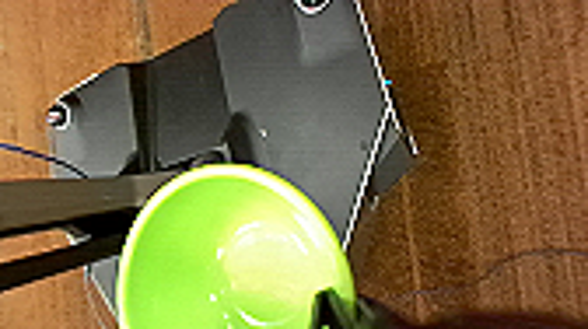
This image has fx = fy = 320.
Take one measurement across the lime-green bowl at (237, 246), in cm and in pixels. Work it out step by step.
Physical size ≈ 10.0 cm
Endpoints: (124, 246), (337, 246)
Size in pixels = 337 - 124 = 213 px
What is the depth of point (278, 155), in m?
0.443
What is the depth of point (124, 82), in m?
0.577
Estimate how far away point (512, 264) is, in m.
0.614
